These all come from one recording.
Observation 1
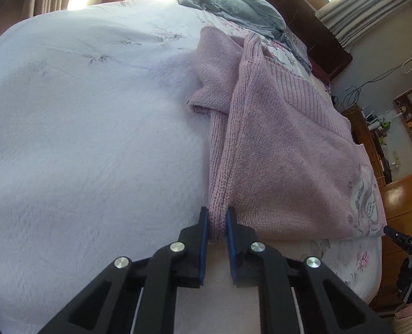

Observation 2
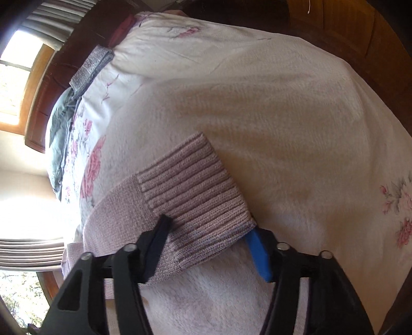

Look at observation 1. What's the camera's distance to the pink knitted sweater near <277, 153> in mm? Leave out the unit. 153
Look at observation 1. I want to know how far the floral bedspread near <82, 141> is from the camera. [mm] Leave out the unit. 120
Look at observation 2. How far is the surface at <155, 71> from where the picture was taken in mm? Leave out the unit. 435
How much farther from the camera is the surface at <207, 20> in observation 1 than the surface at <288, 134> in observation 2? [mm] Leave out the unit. 521
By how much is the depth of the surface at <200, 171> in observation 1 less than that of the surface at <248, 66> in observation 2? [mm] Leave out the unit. 103
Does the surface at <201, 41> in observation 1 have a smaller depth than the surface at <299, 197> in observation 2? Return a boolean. false
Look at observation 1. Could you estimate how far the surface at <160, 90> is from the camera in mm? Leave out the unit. 178
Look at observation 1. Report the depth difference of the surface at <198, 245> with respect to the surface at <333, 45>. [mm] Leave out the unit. -1062
